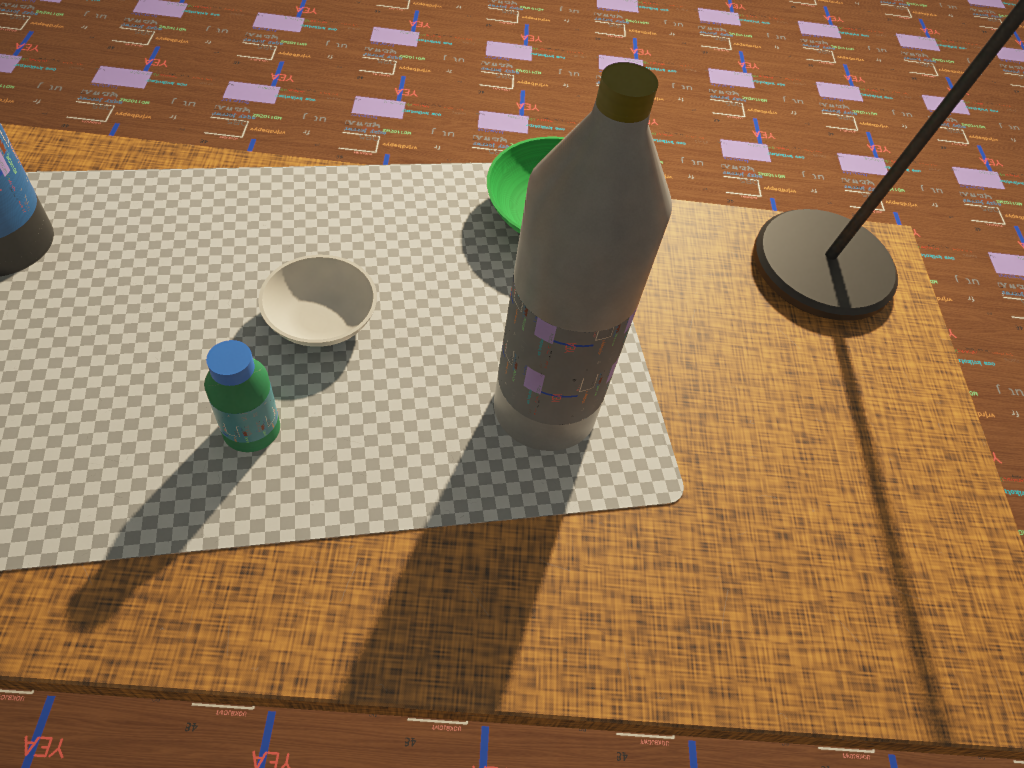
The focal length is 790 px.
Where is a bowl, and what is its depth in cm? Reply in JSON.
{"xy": [317, 300], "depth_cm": 69.5}
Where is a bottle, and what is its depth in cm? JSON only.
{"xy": [582, 265], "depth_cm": 46.0}
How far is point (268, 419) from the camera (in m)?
0.590
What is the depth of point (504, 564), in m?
0.579
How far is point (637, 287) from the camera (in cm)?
49.3
